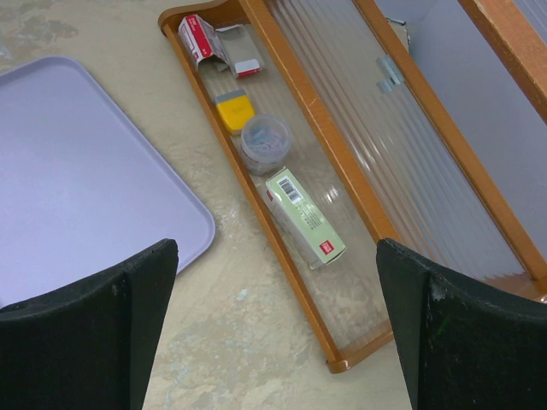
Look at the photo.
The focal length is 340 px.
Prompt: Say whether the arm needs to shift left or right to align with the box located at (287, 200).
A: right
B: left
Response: A

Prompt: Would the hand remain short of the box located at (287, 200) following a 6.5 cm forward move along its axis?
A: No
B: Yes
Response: B

